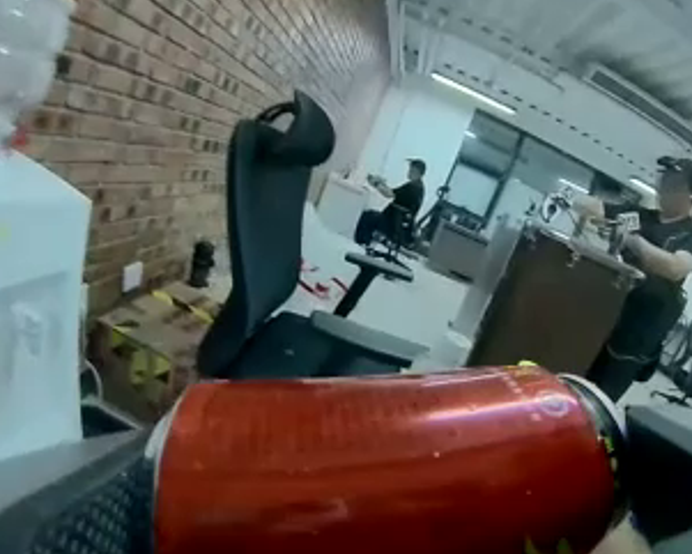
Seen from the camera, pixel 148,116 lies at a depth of ninety-one centimetres.
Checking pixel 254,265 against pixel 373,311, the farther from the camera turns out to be pixel 373,311.
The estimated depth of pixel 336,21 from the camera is one hundred eighty-three centimetres.
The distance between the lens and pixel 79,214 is forty-four centimetres.
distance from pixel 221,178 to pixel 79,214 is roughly one hundred fourteen centimetres
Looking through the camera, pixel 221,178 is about one hundred fifty-one centimetres away.
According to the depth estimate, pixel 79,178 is seventy-seven centimetres from the camera.
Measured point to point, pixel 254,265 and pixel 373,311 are one hundred eighty-eight centimetres apart.
